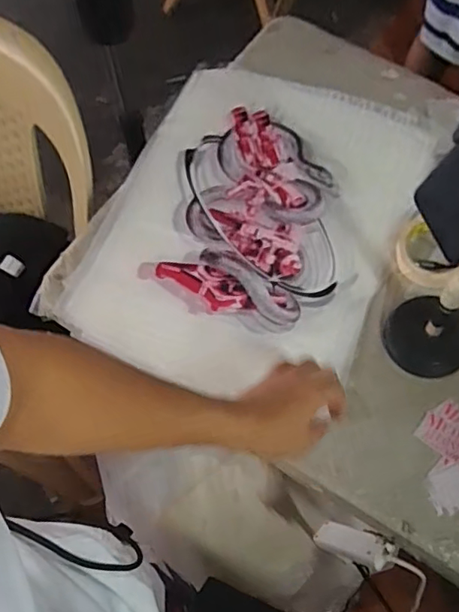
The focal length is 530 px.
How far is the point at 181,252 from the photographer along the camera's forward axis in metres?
0.75

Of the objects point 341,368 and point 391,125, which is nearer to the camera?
point 341,368

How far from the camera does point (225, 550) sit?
32.79 inches

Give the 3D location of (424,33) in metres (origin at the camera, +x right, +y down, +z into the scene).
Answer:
(0.423, -0.540, 1.333)

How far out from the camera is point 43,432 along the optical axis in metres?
0.38

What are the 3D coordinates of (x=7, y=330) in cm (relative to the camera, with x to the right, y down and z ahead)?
(-14.7, 2.2, 36.4)

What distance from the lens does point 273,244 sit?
0.76 metres

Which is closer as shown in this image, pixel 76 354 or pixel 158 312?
pixel 76 354

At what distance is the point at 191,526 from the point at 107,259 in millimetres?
443

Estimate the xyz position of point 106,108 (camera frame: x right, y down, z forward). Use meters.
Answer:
(-0.425, -0.635, 2.150)

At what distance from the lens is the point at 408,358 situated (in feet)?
2.15

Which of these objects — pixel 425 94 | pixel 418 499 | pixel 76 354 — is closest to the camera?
pixel 76 354

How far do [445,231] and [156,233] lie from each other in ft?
1.37

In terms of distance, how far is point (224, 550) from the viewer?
83.3 cm

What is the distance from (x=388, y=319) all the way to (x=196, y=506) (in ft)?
1.44

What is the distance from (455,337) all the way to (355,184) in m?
0.27

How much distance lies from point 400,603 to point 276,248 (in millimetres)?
752

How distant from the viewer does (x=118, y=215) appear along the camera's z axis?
2.557ft

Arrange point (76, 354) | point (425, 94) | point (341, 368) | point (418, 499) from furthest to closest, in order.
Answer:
point (425, 94)
point (341, 368)
point (418, 499)
point (76, 354)

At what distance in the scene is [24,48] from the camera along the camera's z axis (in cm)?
88.7

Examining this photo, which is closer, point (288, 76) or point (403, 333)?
point (403, 333)

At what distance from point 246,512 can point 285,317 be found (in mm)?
372

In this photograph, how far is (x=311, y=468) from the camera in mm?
583
